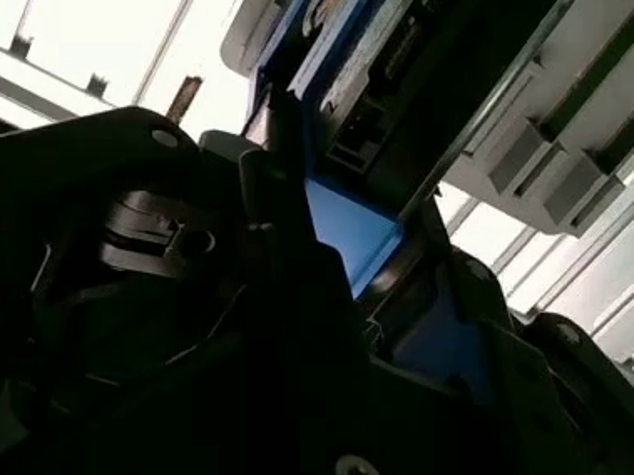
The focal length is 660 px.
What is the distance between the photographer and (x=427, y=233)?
13.0 centimetres

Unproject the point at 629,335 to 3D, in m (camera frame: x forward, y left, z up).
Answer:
(0.413, -0.192, -0.060)

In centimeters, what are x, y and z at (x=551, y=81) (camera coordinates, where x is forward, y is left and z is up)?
(31.3, -11.1, 7.4)

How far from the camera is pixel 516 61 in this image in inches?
4.62

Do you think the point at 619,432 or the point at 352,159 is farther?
the point at 352,159

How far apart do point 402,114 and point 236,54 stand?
0.196 metres

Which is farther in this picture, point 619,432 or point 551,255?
point 551,255

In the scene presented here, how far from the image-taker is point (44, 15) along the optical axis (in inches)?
11.80

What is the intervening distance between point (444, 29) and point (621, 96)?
0.234 metres

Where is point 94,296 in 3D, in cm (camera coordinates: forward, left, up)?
(9.5, 3.2, -0.9)

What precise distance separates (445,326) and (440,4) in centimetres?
5.8

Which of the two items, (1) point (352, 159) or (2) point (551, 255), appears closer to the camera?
(1) point (352, 159)

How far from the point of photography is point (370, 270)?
0.132 meters

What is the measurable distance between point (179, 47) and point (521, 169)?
173mm

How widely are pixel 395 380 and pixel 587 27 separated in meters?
0.267

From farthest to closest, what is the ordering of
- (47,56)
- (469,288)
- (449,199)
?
1. (449,199)
2. (47,56)
3. (469,288)

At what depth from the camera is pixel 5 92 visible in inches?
12.60

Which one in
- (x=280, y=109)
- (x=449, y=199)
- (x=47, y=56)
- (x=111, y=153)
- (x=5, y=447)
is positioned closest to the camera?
(x=5, y=447)

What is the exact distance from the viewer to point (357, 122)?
12.7cm

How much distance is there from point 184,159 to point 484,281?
0.058m

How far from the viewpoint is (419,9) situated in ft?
0.394

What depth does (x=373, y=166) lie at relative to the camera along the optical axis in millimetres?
129

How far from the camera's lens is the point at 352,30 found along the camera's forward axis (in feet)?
0.464
